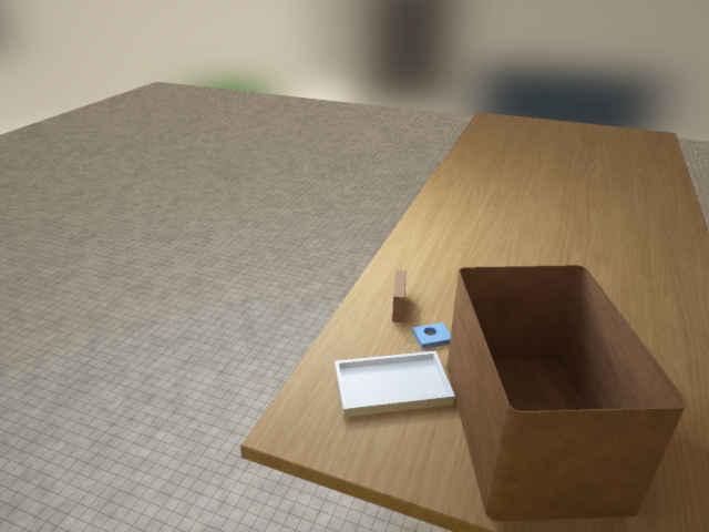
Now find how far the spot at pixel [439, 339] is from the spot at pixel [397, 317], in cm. about 10cm
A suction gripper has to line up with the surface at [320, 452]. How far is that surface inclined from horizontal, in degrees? about 0 deg
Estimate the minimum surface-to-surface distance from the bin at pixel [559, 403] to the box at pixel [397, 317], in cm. about 14cm
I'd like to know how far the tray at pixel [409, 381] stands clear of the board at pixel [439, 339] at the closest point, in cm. about 3cm
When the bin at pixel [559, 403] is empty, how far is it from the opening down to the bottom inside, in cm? about 20cm
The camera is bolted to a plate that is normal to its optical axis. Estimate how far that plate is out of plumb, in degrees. about 32 deg
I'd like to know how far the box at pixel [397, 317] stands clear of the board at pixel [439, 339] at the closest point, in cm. about 3cm
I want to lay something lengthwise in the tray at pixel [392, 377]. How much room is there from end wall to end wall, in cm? about 17cm
